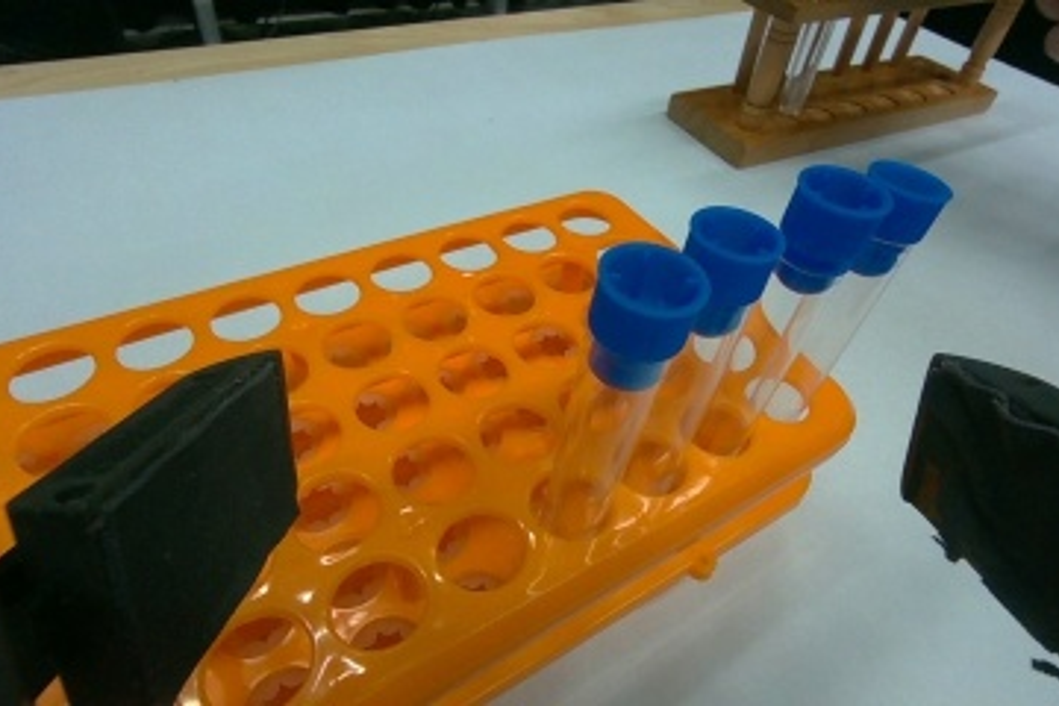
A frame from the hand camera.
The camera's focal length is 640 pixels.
[request] Which way along the image's horizontal axis does the orange rack at pixel 419,598 need to go to meet the blue screw cap at pixel 839,207? Reply with left or right.
[reply] Right
[request] which direction does the blue screw cap at pixel 839,207 need to be dragged to reach the blue-capped test tube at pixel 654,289, right or left?
[reply] Left
[request] To be placed on the orange rack at pixel 419,598, does the blue screw cap at pixel 839,207 have to go down or up in the frame?
[reply] Down
[request] Which way in the image, up or down, should the robot move the blue-capped test tube to put it at the orange rack at pixel 419,598?
[reply] Down
[request] Is the gripper opening of 0.03 m wide enough to fit around the blue screw cap at pixel 839,207? (yes/no)
[reply] Yes
